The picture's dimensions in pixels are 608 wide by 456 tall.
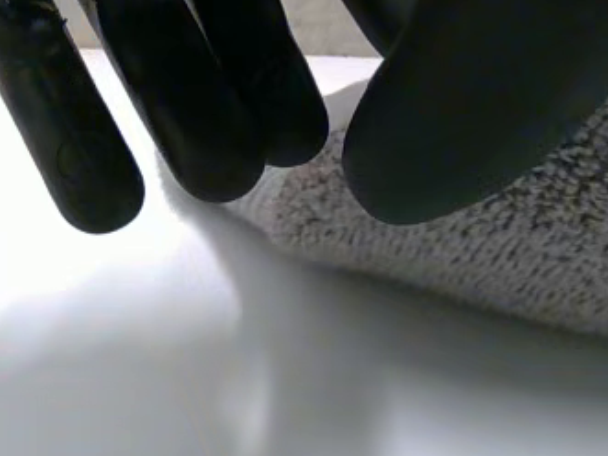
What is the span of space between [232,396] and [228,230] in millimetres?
96

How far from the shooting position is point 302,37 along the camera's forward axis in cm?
67.6

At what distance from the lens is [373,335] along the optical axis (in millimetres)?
230

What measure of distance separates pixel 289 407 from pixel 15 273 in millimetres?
120

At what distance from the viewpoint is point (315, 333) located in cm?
23.1

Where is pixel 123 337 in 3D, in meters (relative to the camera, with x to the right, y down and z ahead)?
(-0.057, 0.034, 0.227)

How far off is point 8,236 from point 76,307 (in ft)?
0.208

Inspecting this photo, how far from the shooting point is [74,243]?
0.914 feet

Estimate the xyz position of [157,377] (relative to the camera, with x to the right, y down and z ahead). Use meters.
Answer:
(-0.043, 0.044, 0.212)

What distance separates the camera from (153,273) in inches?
10.23

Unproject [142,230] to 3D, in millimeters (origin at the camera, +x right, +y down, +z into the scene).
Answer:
(-64, 1, 288)

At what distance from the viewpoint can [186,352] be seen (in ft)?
0.727

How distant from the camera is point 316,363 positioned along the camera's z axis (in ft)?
0.716

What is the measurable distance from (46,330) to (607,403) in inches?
6.69

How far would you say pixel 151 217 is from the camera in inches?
11.70

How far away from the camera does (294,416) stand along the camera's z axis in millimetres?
198
